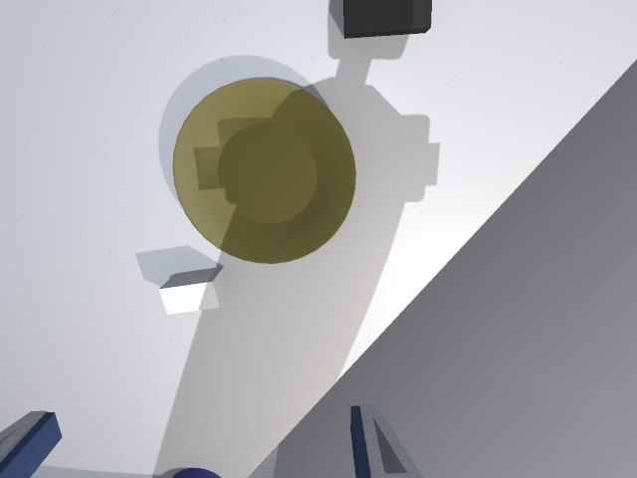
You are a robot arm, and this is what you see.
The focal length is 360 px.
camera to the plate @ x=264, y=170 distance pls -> It's about 37.9 cm away.
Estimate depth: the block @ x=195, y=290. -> That's 38.5 cm.
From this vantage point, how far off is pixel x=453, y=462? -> Somewhere near 60.7 cm.
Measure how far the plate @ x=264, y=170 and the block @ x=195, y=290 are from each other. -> Best guess: 14.5 cm.
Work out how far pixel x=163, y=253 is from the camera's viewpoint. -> About 41.8 cm from the camera.
